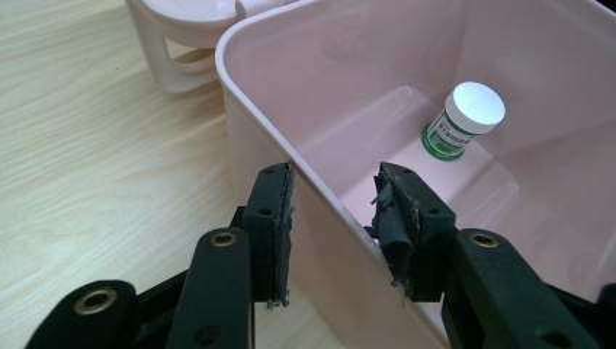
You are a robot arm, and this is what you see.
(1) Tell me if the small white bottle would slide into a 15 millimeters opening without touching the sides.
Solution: no
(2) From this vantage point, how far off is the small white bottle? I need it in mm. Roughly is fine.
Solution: about 224 millimeters
